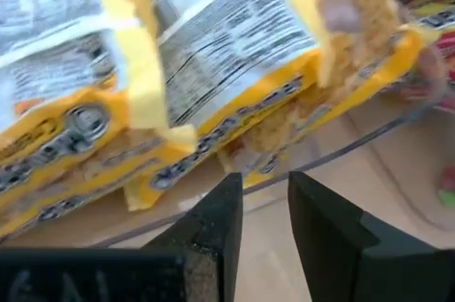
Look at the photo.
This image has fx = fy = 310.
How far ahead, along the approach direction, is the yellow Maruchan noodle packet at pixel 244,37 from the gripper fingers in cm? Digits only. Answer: 6.6
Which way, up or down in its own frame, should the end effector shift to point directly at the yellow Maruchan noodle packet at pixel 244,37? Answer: up
